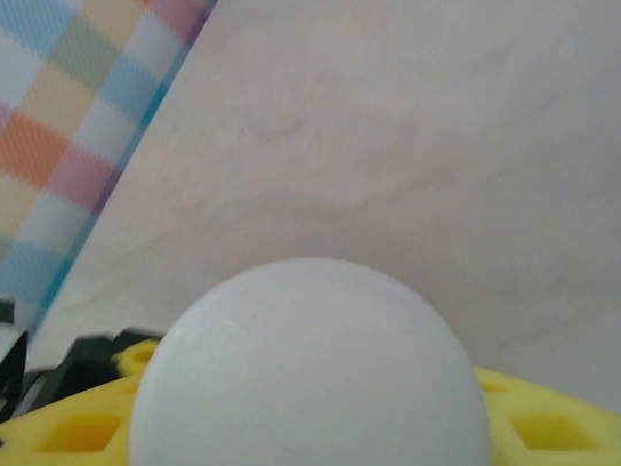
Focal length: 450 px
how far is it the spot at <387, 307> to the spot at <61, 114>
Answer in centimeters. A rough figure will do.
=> The direct distance between the spot at <387, 307> and the spot at <61, 114> works out to 76 centimeters.
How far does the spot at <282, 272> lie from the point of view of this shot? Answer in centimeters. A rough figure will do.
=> The z-distance from the camera to the spot at <282, 272> is 7 centimeters.
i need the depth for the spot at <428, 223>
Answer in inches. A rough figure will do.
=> The spot at <428, 223> is at a depth of 17 inches.
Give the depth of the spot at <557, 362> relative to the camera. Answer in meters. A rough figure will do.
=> The spot at <557, 362> sits 0.33 meters from the camera.
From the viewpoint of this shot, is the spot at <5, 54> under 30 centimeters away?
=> no
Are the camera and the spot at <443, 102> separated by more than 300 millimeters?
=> yes
